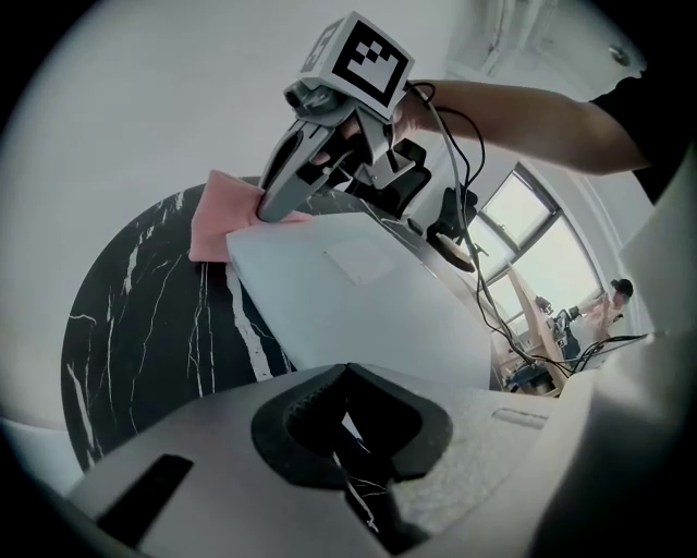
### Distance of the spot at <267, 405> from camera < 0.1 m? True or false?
True

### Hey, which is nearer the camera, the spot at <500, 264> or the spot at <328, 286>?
spot at <328, 286>

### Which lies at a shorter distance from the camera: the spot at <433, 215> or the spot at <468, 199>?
spot at <468, 199>

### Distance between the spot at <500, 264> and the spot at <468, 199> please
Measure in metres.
1.16

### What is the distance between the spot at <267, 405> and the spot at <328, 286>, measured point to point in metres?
0.11

